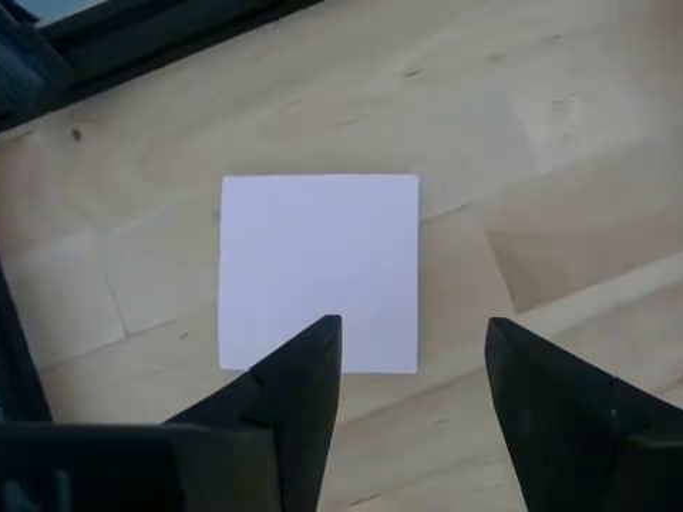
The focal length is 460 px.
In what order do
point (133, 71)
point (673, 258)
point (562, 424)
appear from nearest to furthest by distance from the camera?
point (562, 424), point (673, 258), point (133, 71)

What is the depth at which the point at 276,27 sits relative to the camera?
195mm

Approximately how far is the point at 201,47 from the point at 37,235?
0.349 feet

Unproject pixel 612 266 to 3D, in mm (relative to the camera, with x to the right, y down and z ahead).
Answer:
(107, 4, 174)

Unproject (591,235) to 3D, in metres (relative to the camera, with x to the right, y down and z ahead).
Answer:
(0.099, -0.008, 0.176)

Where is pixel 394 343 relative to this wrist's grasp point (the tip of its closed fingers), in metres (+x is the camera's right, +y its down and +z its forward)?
(0.003, 0.014, 0.072)

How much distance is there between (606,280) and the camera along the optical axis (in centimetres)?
17.4

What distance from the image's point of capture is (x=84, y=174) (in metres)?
0.20

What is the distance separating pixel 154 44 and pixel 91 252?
0.09 metres

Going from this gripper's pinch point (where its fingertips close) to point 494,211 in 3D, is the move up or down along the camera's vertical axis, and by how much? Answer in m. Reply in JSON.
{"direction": "up", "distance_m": 0.038}

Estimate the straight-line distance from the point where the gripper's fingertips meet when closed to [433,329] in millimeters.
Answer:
77

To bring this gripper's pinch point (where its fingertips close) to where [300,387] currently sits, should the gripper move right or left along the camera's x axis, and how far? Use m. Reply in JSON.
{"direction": "left", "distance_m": 0.024}

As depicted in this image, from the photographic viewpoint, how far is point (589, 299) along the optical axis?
17.5 cm

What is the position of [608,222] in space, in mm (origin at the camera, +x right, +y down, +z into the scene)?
(106, -13, 175)

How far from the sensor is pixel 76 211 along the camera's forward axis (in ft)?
0.67

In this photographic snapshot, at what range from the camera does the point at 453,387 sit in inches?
7.10

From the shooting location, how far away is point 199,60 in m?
0.20

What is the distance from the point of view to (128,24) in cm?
19.1

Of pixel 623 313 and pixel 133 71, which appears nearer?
pixel 623 313

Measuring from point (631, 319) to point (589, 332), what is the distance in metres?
0.02

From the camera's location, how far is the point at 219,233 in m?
0.20

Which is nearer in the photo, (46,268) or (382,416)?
(382,416)

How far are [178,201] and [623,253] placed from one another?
0.18m

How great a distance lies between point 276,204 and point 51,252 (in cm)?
10.0

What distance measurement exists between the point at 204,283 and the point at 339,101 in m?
0.09

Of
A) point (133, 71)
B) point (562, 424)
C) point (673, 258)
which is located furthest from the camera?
point (133, 71)
